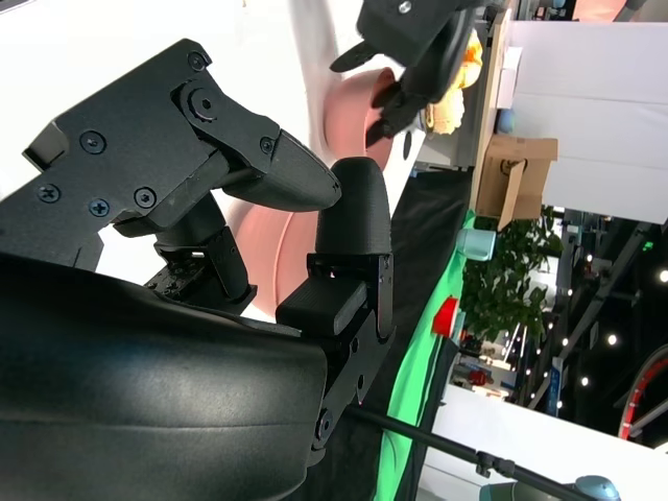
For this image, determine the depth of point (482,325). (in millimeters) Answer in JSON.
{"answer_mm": 3555}
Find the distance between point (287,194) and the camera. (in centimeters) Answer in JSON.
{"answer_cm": 10.8}
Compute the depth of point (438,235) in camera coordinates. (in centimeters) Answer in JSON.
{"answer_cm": 101.9}
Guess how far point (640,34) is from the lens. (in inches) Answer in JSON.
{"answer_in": 65.0}
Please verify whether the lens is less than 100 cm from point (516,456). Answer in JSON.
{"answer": false}
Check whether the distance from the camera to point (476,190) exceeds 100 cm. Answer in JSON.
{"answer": true}
